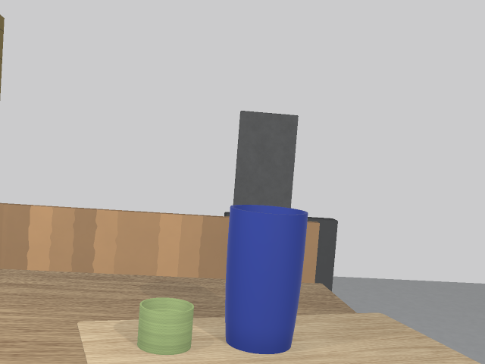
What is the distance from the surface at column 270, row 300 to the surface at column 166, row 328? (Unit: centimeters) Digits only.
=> 15.3
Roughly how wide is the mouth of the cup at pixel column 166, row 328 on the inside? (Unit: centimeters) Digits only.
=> 7.4
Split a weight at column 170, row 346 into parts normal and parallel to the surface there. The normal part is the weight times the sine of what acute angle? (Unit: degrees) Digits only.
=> 0
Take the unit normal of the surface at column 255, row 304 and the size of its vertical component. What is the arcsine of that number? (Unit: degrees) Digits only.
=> 3
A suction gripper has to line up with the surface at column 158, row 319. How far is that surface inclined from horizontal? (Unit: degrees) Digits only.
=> 90
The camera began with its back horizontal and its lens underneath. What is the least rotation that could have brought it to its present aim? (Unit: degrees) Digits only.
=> 87
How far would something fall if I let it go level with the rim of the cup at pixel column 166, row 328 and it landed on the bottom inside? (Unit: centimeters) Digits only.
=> 5.7
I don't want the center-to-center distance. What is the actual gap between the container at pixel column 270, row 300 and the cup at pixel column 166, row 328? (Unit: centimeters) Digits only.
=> 5.2
